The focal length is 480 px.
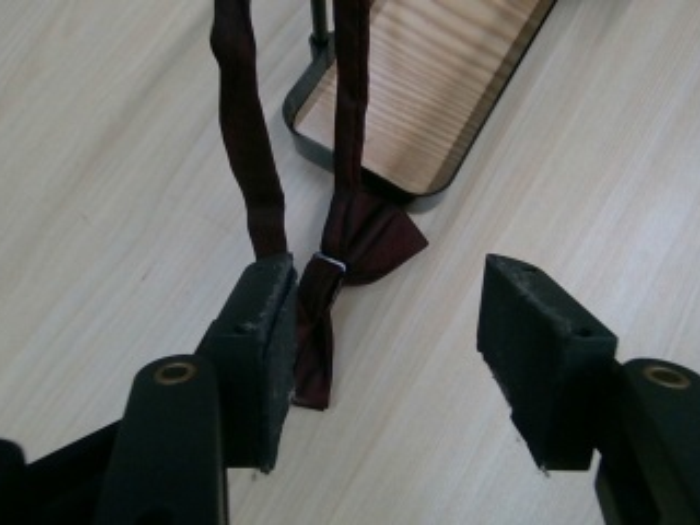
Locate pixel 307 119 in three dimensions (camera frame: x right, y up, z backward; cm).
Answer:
(-2.4, 8.2, -27.0)

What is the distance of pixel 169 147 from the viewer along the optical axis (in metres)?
0.28

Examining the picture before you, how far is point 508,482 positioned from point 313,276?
142mm

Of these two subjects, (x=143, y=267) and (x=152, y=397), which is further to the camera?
(x=143, y=267)

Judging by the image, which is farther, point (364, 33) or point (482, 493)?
point (482, 493)

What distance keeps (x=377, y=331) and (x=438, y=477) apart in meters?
0.08

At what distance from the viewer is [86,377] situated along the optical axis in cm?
25.4

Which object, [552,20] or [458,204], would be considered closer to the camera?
[458,204]

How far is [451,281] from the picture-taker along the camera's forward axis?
25.8 cm

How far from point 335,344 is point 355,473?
65 millimetres

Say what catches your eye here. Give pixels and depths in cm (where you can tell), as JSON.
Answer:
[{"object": "pale wooden table", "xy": [49, 197], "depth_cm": 27.7}, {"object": "dark maroon bow tie", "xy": [348, 257]}]

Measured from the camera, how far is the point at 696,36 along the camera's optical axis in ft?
0.94

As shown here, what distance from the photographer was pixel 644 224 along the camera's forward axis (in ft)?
0.86

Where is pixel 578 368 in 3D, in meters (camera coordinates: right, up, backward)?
(0.034, -0.016, -0.071)

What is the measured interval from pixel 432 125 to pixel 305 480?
7.96 inches

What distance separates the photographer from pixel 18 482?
2.15 inches

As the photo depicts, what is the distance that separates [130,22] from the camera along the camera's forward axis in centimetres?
30.2

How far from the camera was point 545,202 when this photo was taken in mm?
267
